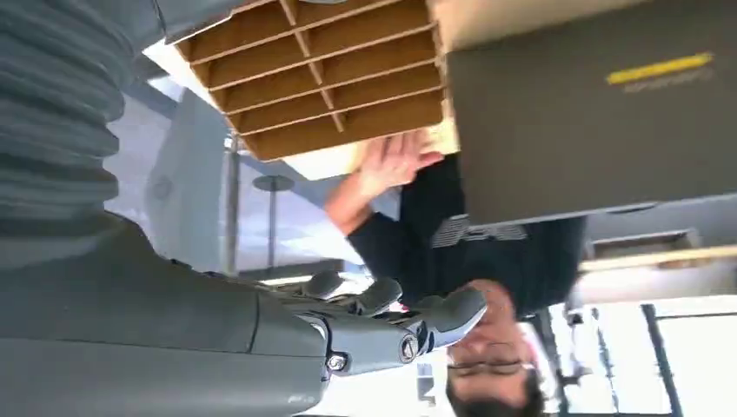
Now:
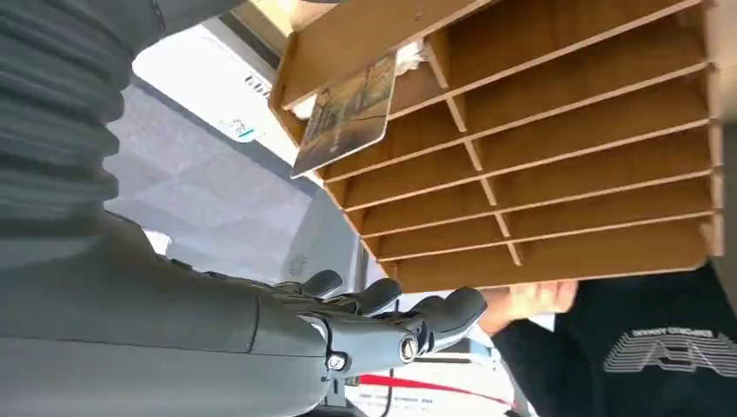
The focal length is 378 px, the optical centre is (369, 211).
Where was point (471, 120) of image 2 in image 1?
[299, 15]
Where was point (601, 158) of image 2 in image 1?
[384, 50]
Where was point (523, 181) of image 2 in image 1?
[338, 66]
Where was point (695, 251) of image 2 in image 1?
[437, 112]
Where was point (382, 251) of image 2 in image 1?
[243, 126]
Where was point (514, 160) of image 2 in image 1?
[328, 48]
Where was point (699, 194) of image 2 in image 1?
[435, 74]
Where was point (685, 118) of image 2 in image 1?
[418, 22]
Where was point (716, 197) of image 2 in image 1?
[442, 78]
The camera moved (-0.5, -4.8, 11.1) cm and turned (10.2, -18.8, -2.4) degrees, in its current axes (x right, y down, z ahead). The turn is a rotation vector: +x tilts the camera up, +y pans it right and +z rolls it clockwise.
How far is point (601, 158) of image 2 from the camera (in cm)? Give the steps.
Match in image 1: (384, 50)
Lens distortion: small
Corrected for the turn = (384, 50) rotated by (-10.2, 18.8, 2.4) degrees = (516, 120)
Disparity in x = 516 - 601 = -85 px
Pixels from centre = 516 - 369 = 147 px
Depth = (focal length * move right - pixels from centre * move ahead) / disparity = (378 * (-0.5) - 147 * 11.1) / (-85) = (-189 - 1631.7) / (-85) = -1820.7 / (-85) = 21.4 cm
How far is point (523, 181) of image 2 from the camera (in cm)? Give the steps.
Match in image 1: (338, 66)
Lens distortion: small
Corrected for the turn = (338, 66) rotated by (-10.2, 18.8, 2.4) degrees = (467, 138)
Disparity in x = 467 - 523 = -56 px
Pixels from centre = 467 - 369 = 98 px
Depth = (focal length * move right - pixels from centre * move ahead) / disparity = (378 * (-0.5) - 98 * 11.1) / (-56) = (-189 - 1087.8) / (-56) = -1276.8 / (-56) = 22.8 cm
